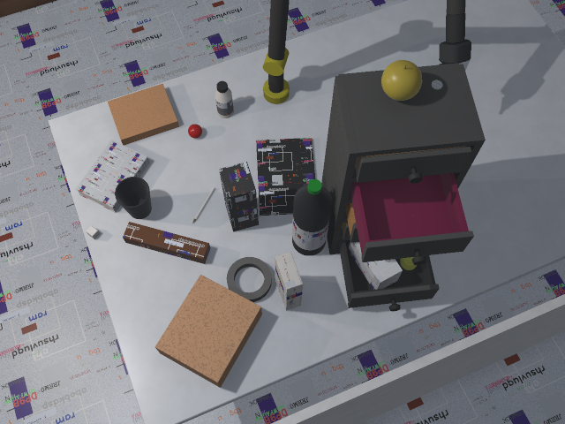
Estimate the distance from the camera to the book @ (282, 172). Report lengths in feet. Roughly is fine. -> 6 feet
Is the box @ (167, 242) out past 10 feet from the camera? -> no
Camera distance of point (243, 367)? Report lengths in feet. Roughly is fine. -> 5 feet
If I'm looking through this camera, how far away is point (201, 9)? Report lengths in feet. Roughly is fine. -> 9 feet
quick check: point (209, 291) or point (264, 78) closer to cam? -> point (209, 291)
